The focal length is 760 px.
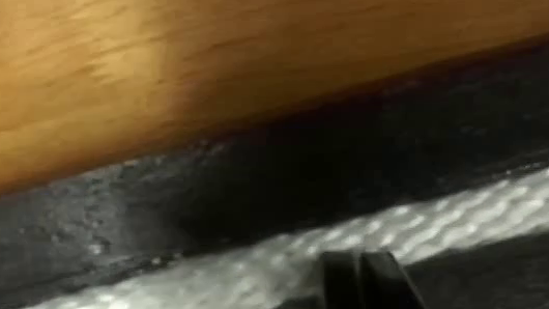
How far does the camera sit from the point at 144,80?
0.702ft

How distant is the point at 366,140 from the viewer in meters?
0.164

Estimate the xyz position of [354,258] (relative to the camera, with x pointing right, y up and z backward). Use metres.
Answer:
(0.018, -0.023, -0.168)

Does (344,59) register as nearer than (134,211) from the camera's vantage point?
No

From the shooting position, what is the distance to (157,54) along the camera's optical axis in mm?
212

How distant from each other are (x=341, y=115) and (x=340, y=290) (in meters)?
0.038

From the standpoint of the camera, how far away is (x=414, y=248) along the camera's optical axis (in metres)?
0.170

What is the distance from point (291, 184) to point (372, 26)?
0.066 metres

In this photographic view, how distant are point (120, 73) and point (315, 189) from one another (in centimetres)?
7.6

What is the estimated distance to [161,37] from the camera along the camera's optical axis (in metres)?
0.210

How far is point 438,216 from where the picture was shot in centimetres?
16.8

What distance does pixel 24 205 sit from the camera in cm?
16.8

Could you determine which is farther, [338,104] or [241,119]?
[241,119]

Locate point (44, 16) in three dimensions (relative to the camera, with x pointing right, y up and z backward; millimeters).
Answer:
(-63, 37, -206)

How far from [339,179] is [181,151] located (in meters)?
0.035

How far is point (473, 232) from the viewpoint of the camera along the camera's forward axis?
6.66 inches

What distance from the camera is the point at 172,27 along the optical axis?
21.0cm

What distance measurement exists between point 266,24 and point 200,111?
0.030 metres

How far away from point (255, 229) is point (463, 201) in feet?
0.149

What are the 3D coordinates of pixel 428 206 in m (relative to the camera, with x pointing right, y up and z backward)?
(0.033, -0.012, -0.168)
